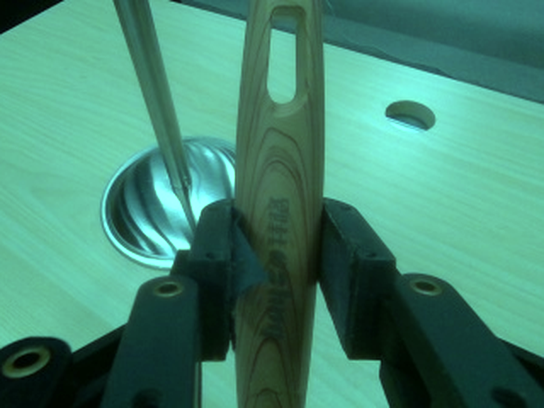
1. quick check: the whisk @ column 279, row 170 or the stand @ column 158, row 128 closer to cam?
whisk
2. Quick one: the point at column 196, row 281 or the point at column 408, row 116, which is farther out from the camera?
point at column 408, row 116
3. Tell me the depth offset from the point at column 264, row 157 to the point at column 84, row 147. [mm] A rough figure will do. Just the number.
269
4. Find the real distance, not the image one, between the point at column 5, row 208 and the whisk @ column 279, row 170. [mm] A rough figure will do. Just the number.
329
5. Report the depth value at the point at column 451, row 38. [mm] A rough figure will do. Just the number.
1474
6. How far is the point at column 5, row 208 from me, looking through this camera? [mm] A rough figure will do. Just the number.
313
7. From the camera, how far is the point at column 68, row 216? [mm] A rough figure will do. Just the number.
309
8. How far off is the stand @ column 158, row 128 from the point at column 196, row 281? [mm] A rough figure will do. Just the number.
216
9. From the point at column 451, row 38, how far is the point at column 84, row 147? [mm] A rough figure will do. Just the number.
1534
